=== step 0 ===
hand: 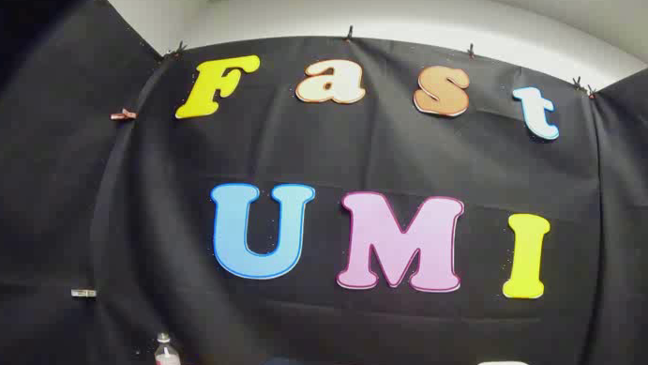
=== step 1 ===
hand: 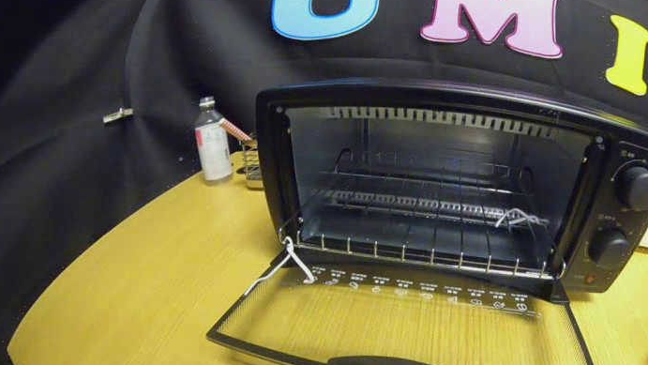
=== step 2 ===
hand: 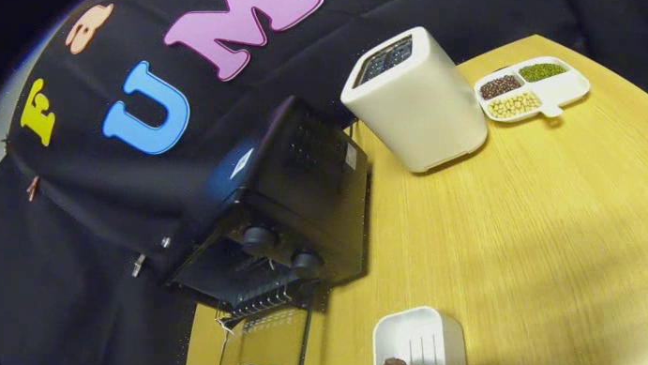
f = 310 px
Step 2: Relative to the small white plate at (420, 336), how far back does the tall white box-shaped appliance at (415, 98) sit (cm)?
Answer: 9.2
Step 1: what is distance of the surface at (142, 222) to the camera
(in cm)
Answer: 50.8
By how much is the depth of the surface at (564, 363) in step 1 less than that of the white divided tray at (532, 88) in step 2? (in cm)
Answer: 19.6
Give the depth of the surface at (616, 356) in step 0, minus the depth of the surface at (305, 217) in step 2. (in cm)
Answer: 18.5
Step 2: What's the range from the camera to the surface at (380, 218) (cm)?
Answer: 41.8
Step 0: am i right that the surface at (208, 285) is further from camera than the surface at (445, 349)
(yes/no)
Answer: yes
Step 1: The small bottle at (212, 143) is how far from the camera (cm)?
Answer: 55.2
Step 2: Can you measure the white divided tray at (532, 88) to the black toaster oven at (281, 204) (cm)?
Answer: 36.3
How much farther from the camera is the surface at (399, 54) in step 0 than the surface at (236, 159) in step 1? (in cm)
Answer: 35.9
